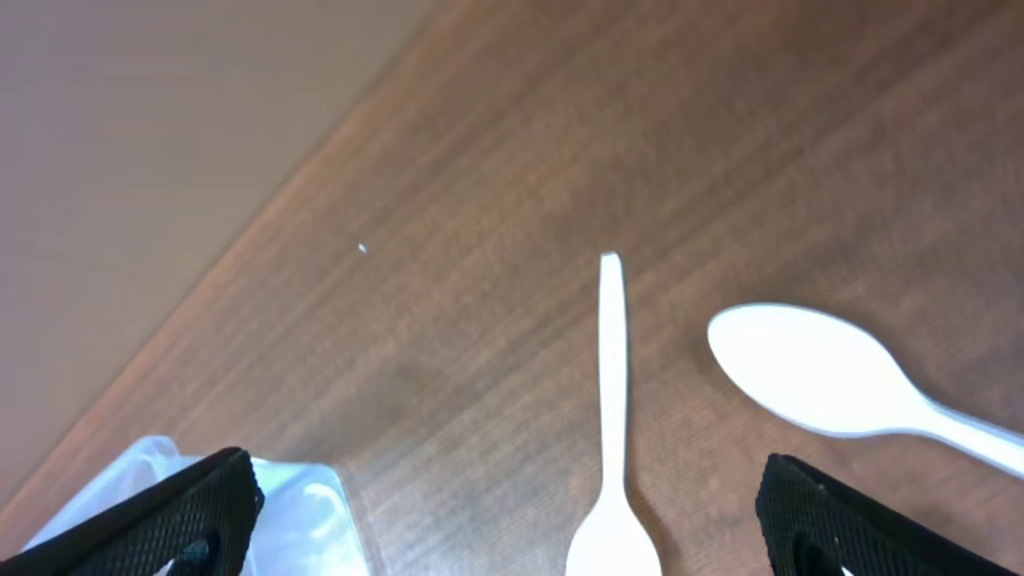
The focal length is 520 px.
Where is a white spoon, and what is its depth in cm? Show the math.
Position in the image: (808, 365)
Edges: (852, 435), (887, 351)
Size in the image = sqrt((887 - 852)^2 + (435 - 351)^2) = 91 px
Physical size ≈ 3.1 cm
Distance = focal length * physical size / size in the image = 520 * 3.1 / 91 = 17.7 cm
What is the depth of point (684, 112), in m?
0.242
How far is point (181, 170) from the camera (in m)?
0.343
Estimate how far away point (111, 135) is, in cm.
30.5
